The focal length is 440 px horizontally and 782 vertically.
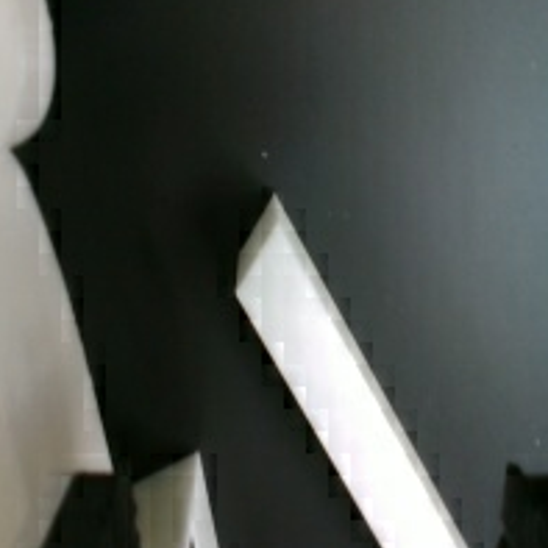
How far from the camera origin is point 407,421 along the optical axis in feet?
0.622

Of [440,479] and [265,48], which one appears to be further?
[440,479]

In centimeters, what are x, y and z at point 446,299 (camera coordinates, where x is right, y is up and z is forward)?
(7.2, -0.6, 18.2)

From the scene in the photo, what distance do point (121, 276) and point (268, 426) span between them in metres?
0.069

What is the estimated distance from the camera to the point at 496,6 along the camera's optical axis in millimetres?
165

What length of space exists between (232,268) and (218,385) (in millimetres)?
29

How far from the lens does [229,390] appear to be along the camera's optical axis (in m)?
0.184

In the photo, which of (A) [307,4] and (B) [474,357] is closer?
(A) [307,4]

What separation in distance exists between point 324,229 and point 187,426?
7.4cm

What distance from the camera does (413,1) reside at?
0.164m

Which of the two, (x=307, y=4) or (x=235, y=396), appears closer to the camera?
(x=307, y=4)

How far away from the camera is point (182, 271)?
0.578 feet

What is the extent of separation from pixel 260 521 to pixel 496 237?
0.121 metres

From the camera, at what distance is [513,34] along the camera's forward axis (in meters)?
0.167

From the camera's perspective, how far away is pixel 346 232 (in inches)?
6.92

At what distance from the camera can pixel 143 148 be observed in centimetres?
16.9

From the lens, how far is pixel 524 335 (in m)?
0.186

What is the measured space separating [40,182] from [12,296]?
0.096 meters

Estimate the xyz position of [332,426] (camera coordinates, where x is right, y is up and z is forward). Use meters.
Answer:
(0.021, -0.031, 0.156)

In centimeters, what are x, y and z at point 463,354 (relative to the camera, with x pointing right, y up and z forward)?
(8.1, -1.9, 18.6)

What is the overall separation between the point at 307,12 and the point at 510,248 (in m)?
0.100
